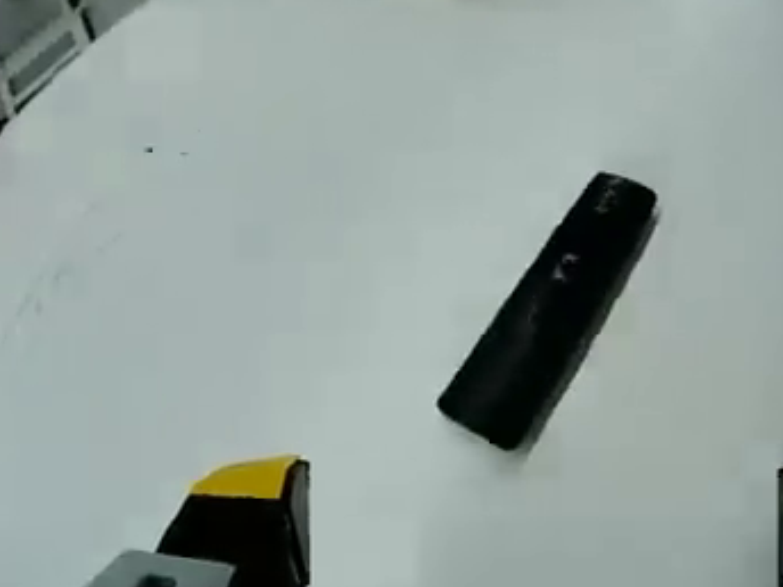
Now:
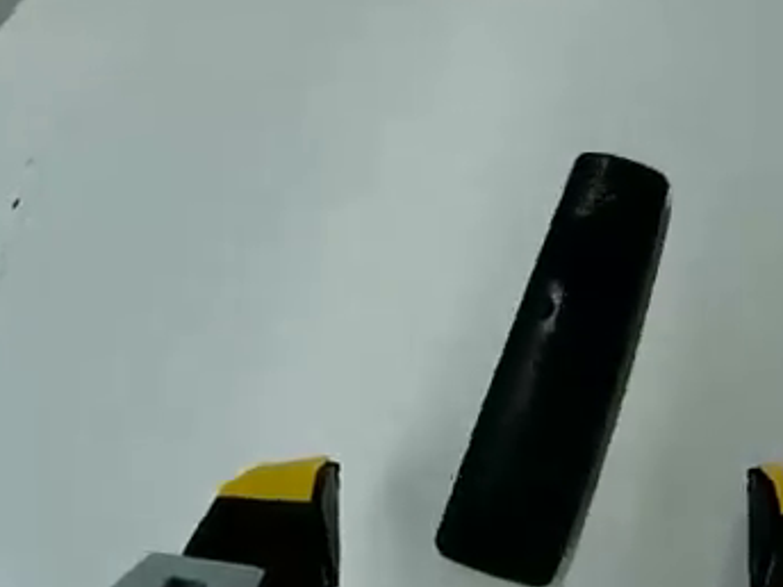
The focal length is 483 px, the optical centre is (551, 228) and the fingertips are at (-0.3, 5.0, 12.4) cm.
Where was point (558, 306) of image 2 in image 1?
[570, 263]
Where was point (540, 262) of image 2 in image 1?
[551, 242]
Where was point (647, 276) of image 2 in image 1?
[632, 257]
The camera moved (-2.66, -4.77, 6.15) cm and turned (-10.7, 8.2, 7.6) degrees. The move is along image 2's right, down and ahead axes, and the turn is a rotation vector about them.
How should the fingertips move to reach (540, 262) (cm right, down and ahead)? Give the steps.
Same point in image 1: (551, 242)
Lens distortion: small
Without the rotation = (551, 242) rotated by (10.7, -8.2, -7.6) degrees = (477, 155)
Parallax in y = 155 − 262 = -107 px
Pixels from centre = 155 − 228 = -73 px
Depth = (focal length × move down − pixels from centre × move ahead) / parallax = (483 × (-4.77) − (-73) × 6.15) / (-107) = (-2303.91 − (-448.95)) / (-107) = -1854.96 / (-107) = 17.3 cm
Right of the camera = (x − centre x) × depth / focal length = (540 − 551) × 17.3 / 483 = -0.4 cm
Down from the camera = (y − centre y) × depth / focal length = (262 − 228) × 17.3 / 483 = 1.2 cm
Offset = (right, down, depth) − fingertips = (-0.4, 1.2, 17.3) − (-0.3, 5.0, 12.4) = (-0.1, -3.8, 4.9) cm
Is that point where the fingertips would close? no
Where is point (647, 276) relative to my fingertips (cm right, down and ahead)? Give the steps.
Same point in image 1: (632, 257)
Lens distortion: small
Without the rotation = (632, 257) rotated by (10.7, -8.2, -7.6) degrees = (560, 160)
Parallax in y = 160 − 276 = -116 px
Pixels from centre = 160 − 228 = -68 px
Depth = (focal length × move down − pixels from centre × move ahead) / parallax = (483 × (-4.77) − (-68) × 6.15) / (-116) = (-2303.91 − (-418.2)) / (-116) = -1885.71 / (-116) = 16.3 cm
Right of the camera = (x − centre x) × depth / focal length = (647 − 551) × 16.3 / 483 = 3.2 cm
Down from the camera = (y − centre y) × depth / focal length = (276 − 228) × 16.3 / 483 = 1.6 cm
Offset = (right, down, depth) − fingertips = (3.2, 1.6, 16.3) − (-0.3, 5.0, 12.4) = (3.5, -3.4, 3.9) cm
Is that point where the fingertips would close? no
